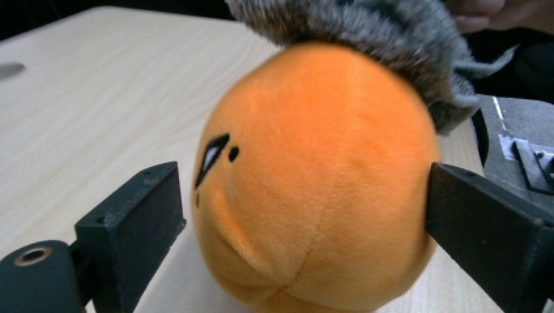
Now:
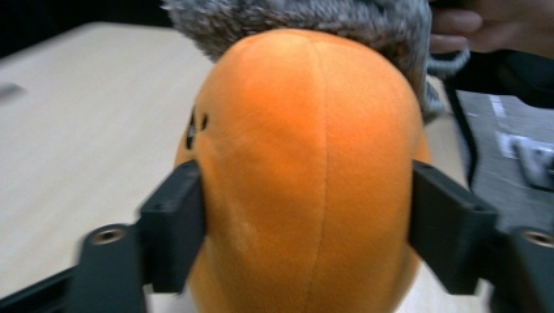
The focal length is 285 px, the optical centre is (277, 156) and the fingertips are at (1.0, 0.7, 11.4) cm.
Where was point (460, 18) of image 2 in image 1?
[484, 1]
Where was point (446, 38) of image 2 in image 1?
[469, 19]
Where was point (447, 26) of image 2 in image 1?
[470, 7]
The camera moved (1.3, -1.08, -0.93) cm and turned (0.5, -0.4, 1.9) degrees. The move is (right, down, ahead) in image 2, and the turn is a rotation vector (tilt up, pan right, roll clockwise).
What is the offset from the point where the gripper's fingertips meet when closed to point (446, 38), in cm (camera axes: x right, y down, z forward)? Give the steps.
Same point in image 1: (469, 19)
Lens distortion: small
Corrected for the turn = (469, 19) rotated by (-0.5, 0.4, -1.9) degrees = (466, 15)
Shift in y = 15 - 38 = -23 px
Pixels from centre = 15 - 156 = -141 px
Depth = (focal length * move down - pixels from centre * move ahead) / shift = (285 * (-1.08) - (-141) * (-0.93)) / (-23) = (-307.8 - 131.13) / (-23) = -438.93 / (-23) = 19.1 cm
Right of the camera ≈ 11.5 cm
Down from the camera ≈ -8.0 cm
From the fingertips = (right, down, depth) - fingertips = (11.5, -8.0, 19.1) - (1.0, 0.7, 11.4) = (10.5, -8.7, 7.7) cm
If I closed now, would that point be between the fingertips? no
